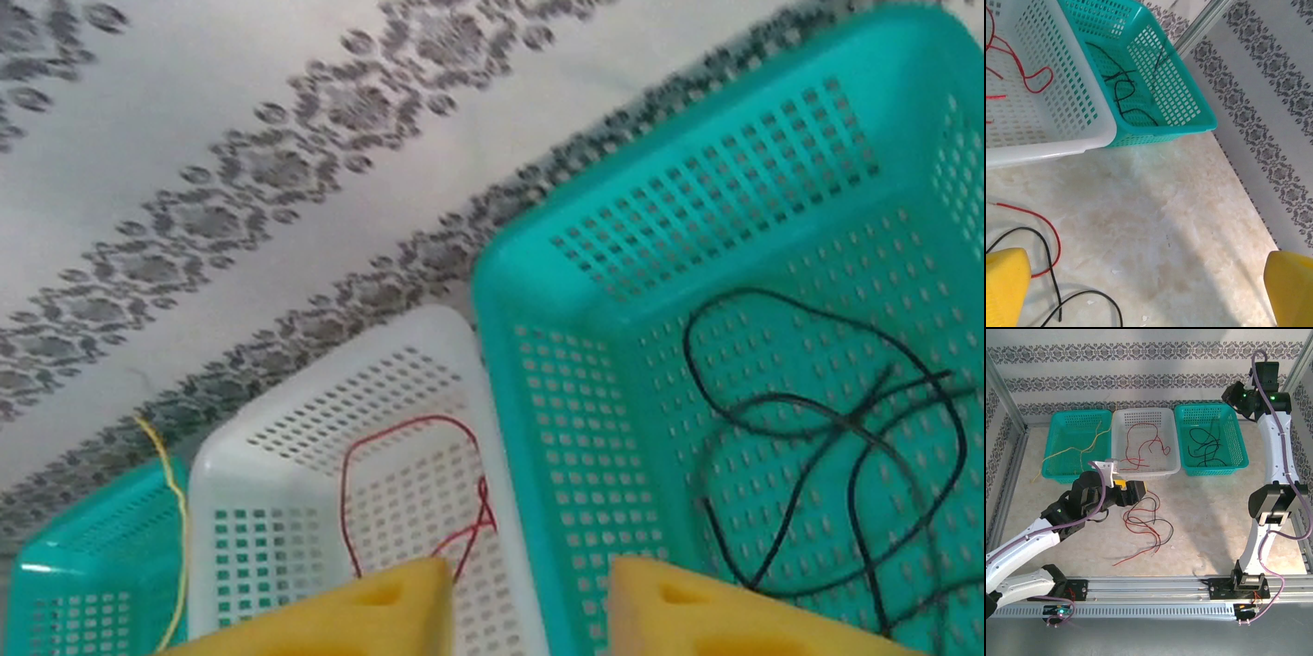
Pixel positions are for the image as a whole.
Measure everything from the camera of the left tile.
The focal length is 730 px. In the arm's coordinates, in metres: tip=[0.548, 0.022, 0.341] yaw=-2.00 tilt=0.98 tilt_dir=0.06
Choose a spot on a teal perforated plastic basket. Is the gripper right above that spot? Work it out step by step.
Teal perforated plastic basket: pixel (749, 235)
Where the gripper would land: (921, 596)
Gap right in the picture ≈ -0.053 m
Gap up in the picture ≈ 0.196 m
Picture right, in the arm's axes = (cos(yaw), sin(yaw)) = (cos(-2.00), sin(-2.00)) = (-0.416, -0.909)
Picture up, in the arm's axes = (-sin(yaw), cos(yaw)) = (0.909, -0.416)
Move = gap right × picture right + gap up × picture up = -0.053 × (-0.416, -0.909) + 0.196 × (0.909, -0.416) = (0.200, -0.033) m
Goal = tip + move = (0.548, 0.022) + (0.200, -0.033) = (0.748, -0.011) m
Distance to move = √(0.200² + (-0.033)²) = 0.203 m
Lined up (within 0.02 m)? 0.203 ≥ 0.02, so no
